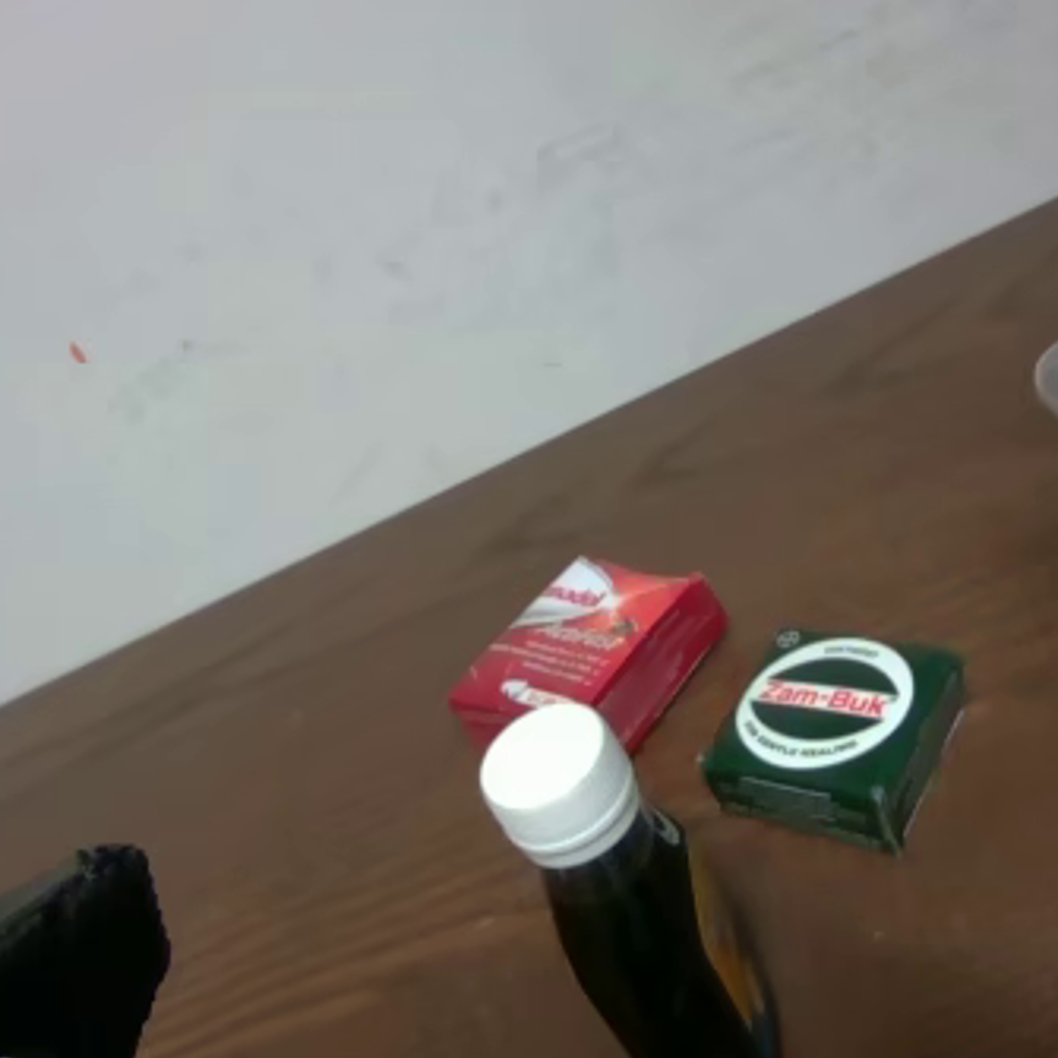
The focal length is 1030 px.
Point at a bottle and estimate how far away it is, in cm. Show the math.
Pixel: (664, 967)
Edges: (563, 945), (706, 872)
Span in the image = √((706 - 563)² + (945 - 872)²) = 161 px
True span ≈ 3.6 cm
Depth = focal length · true span / span in the image = 1030 · 3.6 / 161 = 23.0 cm
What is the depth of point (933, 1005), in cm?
25.7
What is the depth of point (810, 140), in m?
0.59
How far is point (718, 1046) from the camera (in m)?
0.24
